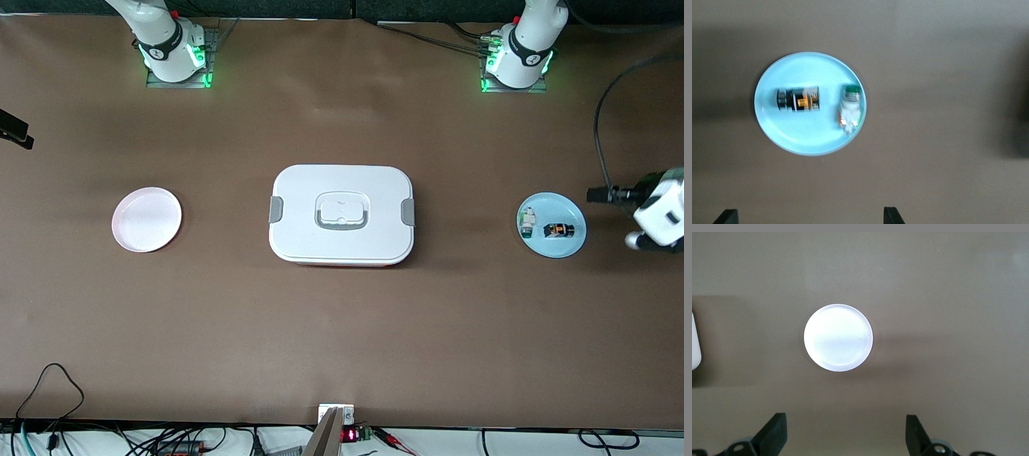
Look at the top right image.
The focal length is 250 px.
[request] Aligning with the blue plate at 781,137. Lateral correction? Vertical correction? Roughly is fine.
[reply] left 7 centimeters, up 1 centimeter
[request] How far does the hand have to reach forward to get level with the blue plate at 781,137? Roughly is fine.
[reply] about 28 centimeters
